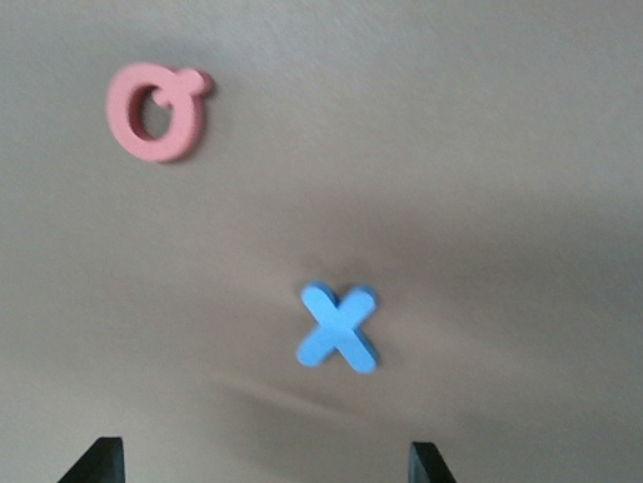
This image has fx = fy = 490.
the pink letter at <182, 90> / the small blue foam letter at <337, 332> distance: 4 inches.
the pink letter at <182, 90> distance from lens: 6 inches.
